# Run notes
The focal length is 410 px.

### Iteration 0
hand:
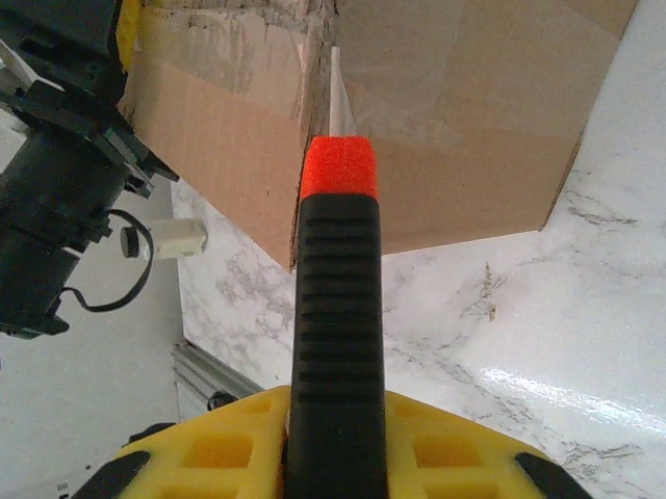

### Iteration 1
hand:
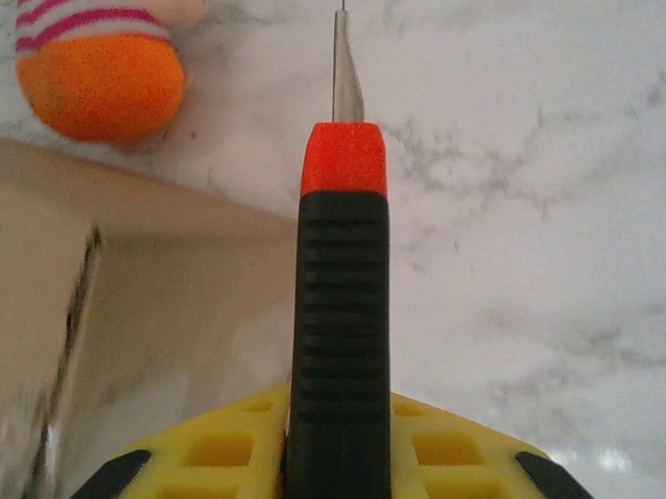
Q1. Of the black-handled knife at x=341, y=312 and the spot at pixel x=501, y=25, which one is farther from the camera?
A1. The spot at pixel x=501, y=25.

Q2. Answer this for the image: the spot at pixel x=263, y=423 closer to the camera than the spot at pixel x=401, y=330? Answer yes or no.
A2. Yes.

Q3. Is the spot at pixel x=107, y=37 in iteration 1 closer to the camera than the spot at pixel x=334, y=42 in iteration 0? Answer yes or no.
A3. No.

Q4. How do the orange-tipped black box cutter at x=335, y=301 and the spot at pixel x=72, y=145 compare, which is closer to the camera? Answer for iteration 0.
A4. The orange-tipped black box cutter at x=335, y=301.

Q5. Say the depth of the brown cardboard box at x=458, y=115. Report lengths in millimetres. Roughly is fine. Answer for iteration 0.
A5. Around 138mm.

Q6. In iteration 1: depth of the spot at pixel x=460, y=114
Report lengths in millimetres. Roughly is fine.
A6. Around 216mm.

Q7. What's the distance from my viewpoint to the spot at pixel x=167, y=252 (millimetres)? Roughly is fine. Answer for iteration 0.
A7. Around 559mm.

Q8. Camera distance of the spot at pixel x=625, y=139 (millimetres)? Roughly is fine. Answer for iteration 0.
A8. Around 187mm.

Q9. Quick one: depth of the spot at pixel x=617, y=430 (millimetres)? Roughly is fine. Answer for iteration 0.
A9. Around 203mm.

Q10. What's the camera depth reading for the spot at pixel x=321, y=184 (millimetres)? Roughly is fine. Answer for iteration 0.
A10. Around 74mm.

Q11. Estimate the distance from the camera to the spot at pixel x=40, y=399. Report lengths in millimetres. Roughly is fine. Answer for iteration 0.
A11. Around 644mm.

